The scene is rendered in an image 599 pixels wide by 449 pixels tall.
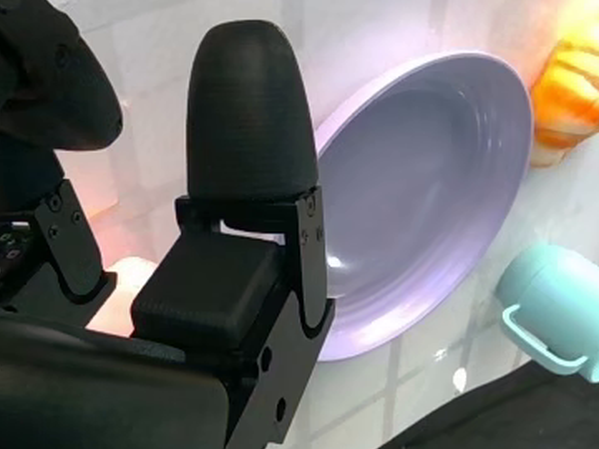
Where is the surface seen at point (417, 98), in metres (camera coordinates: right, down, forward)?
(0.063, -0.068, 0.363)

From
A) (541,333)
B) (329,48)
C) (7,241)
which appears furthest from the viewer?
(541,333)

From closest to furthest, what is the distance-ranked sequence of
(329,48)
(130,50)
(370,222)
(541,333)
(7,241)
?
(7,241) < (130,50) < (329,48) < (370,222) < (541,333)

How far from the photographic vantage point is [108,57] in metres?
0.246

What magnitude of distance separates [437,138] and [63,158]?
0.228m

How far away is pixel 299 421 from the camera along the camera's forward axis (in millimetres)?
485

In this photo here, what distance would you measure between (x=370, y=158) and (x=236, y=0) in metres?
0.135

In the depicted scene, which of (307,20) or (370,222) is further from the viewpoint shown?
(370,222)

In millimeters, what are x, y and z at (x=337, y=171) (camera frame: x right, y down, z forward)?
(20, -29, 360)

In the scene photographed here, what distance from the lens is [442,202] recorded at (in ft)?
1.429

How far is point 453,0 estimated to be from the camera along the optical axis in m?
0.348

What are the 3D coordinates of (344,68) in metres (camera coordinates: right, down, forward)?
(0.021, -0.076, 0.325)

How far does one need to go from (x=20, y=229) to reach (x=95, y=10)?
0.437 ft

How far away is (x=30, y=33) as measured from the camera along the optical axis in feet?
0.297

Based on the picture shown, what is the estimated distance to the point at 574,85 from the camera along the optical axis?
41.6 cm

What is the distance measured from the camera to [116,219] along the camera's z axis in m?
0.288

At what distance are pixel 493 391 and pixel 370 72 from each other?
823mm

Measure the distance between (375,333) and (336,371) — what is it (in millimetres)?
55

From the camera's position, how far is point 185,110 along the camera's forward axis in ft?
0.918

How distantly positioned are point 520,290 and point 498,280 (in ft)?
0.087

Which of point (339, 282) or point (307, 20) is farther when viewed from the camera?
point (339, 282)

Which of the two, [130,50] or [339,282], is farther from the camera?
[339,282]

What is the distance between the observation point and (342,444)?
1.819 feet
